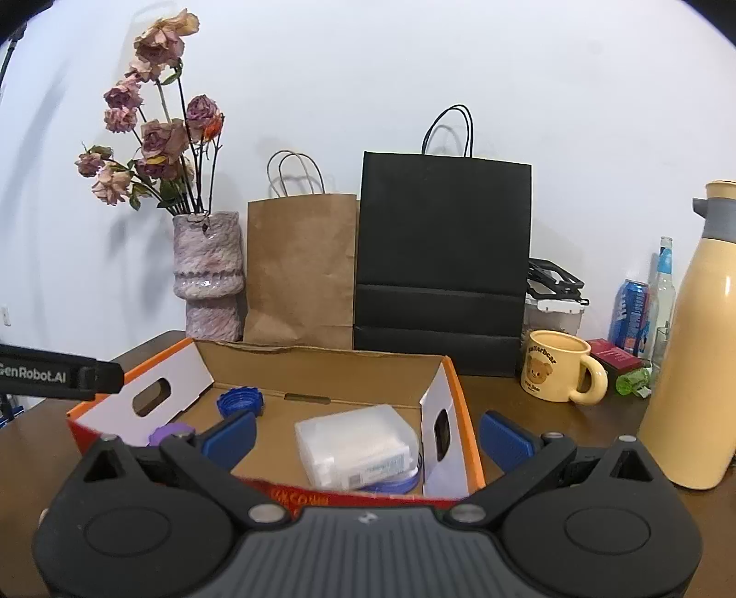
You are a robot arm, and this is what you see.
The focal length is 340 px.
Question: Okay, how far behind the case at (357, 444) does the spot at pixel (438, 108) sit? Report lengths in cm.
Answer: 25.5

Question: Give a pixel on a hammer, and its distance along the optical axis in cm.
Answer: Not visible.

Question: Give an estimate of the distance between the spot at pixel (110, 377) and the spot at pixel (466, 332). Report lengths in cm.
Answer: 44.5

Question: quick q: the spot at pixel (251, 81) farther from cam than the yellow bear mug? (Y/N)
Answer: Y.

